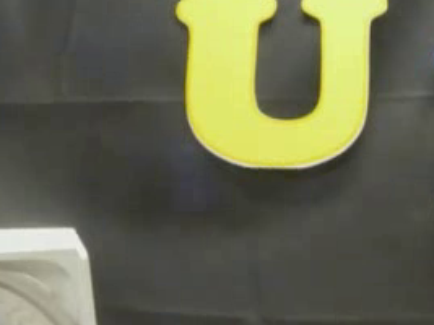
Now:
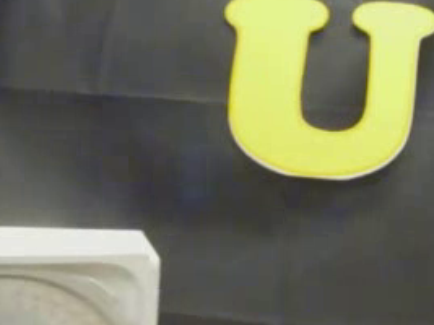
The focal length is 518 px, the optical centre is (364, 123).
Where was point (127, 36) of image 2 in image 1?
[88, 42]
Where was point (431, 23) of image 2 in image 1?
[381, 3]
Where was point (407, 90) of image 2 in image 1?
[361, 72]
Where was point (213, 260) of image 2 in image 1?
[182, 257]
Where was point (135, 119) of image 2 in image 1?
[101, 123]
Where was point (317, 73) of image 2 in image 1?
[270, 63]
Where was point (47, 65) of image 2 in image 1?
[16, 77]
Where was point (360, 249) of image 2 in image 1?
[327, 237]
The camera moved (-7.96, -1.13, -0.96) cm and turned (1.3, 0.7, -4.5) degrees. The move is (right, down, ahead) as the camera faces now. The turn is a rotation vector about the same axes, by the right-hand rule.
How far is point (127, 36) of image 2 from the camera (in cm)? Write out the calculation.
Same point in image 1: (88, 42)
Lens distortion: too large to triangulate
Depth by eye ≈ 87.5 cm
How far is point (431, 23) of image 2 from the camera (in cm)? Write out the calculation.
Same point in image 1: (381, 3)
Lens distortion: too large to triangulate
Depth by eye ≈ 85.5 cm
